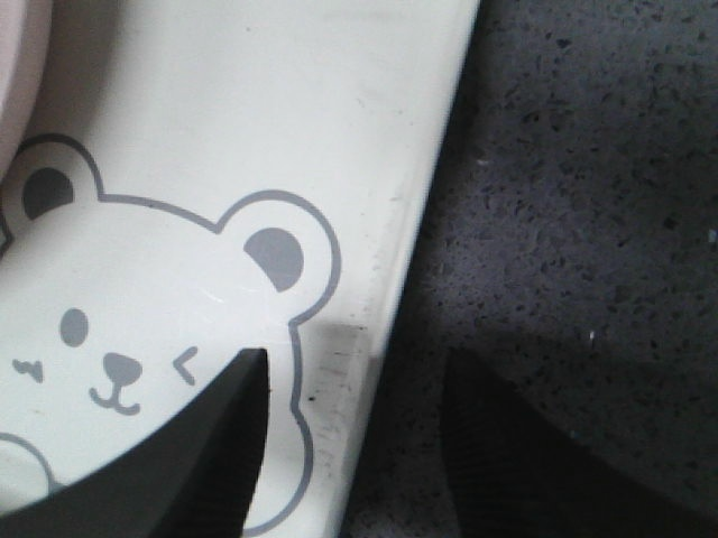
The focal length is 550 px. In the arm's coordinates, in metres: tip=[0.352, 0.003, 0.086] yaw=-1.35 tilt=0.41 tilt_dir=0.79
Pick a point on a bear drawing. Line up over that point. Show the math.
Bear drawing: pixel (113, 325)
Where the gripper would land: (373, 370)
Error right in the image ~ -0.072 m
Error up in the image ~ 0.006 m
Image right, in the arm's axes = (cos(yaw), sin(yaw)) = (cos(-1.35), sin(-1.35)) = (0.219, -0.976)
Image up, in the arm's axes = (-sin(yaw), cos(yaw)) = (0.976, 0.219)
Move = error right * image right + error up * image up = -0.072 * (0.219, -0.976) + 0.006 * (0.976, 0.219) = (-0.010, 0.072) m
New position = tip + move = (0.352, 0.003) + (-0.010, 0.072) = (0.342, 0.075) m
Distance to move = sqrt((-0.010)**2 + 0.072**2) = 0.073 m
Already lined up (within 0.02 m)? 0.073 >= 0.02, so no
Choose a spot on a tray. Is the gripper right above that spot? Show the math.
Tray: pixel (282, 135)
Where the gripper would land: (373, 370)
Error right in the image ~ -0.025 m
Error up in the image ~ 0.058 m
Image right, in the arm's axes = (cos(yaw), sin(yaw)) = (cos(-1.35), sin(-1.35)) = (0.219, -0.976)
Image up, in the arm's axes = (-sin(yaw), cos(yaw)) = (0.976, 0.219)
Move = error right * image right + error up * image up = -0.025 * (0.219, -0.976) + 0.058 * (0.976, 0.219) = (0.051, 0.037) m
New position = tip + move = (0.352, 0.003) + (0.051, 0.037) = (0.403, 0.040) m
Distance to move = sqrt(0.051**2 + 0.037**2) = 0.063 m
Lined up (within 0.02 m)? 0.063 >= 0.02, so no
